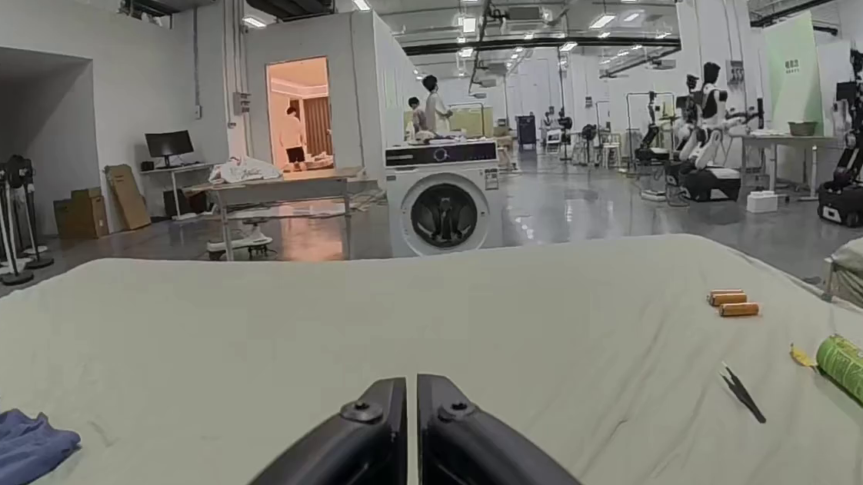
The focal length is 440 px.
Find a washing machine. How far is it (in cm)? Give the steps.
Position in the image: (442, 184)
Opposite edges: (388, 201), (495, 194)
Span in the image = √((495 - 388)² + (201 - 194)²) = 107 px
Physical span ≈ 56.1 cm
Depth = focal length × physical span / span in the image = 440 × 56.1 / 107 = 230.7 cm
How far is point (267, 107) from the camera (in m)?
7.24
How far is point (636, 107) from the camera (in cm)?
756.6
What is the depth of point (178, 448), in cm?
41.4
